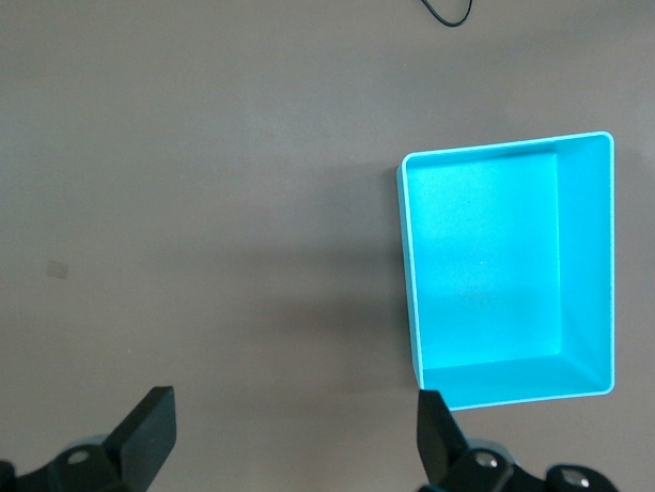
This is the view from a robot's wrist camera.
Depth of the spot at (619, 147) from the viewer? About 56.4 cm from the camera.
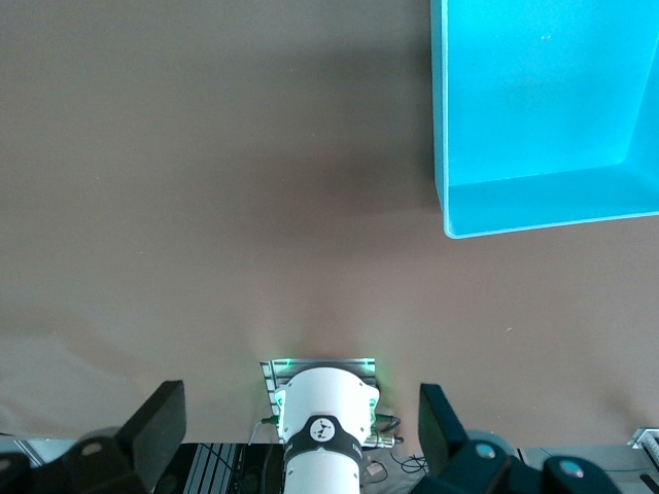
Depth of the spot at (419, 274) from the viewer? About 57.2 cm from the camera.
